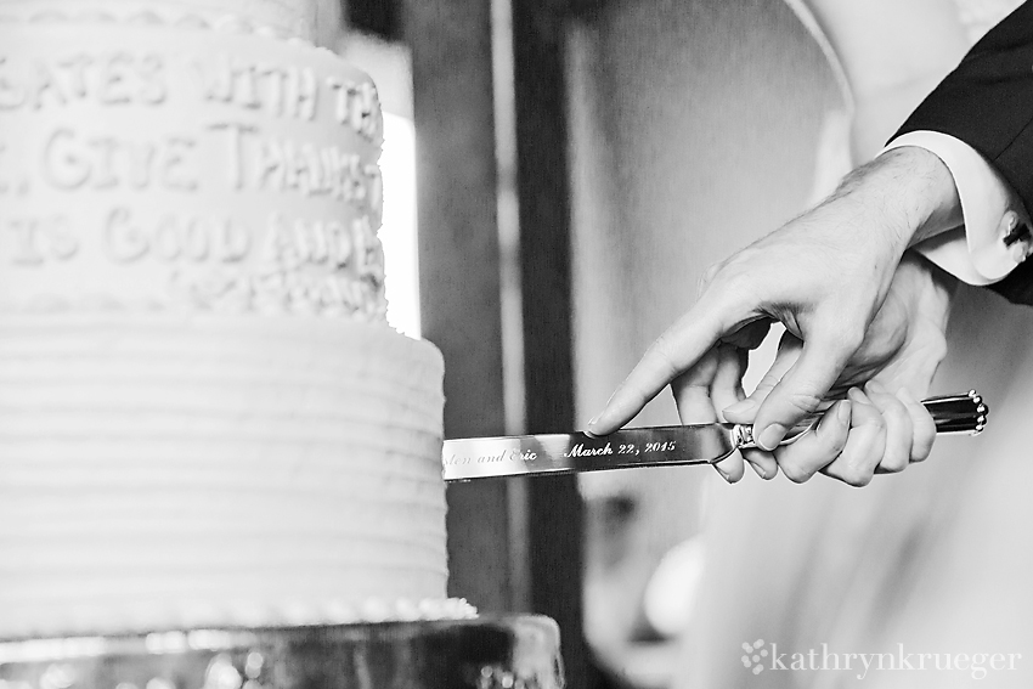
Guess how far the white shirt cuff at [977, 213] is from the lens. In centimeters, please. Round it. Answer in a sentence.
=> In camera coordinates, the white shirt cuff at [977, 213] has a depth of 118 cm.
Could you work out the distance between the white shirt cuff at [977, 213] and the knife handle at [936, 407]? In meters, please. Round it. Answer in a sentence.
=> The white shirt cuff at [977, 213] and the knife handle at [936, 407] are 0.12 m apart.
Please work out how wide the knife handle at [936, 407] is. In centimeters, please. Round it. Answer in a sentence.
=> A grasp on the knife handle at [936, 407] requires a jaw opening of about 2 cm.
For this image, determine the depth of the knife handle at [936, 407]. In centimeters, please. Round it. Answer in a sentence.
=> The knife handle at [936, 407] is at a depth of 116 cm.
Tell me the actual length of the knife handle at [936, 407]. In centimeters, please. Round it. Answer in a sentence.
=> The longest visible dimension of the knife handle at [936, 407] is 15 cm.
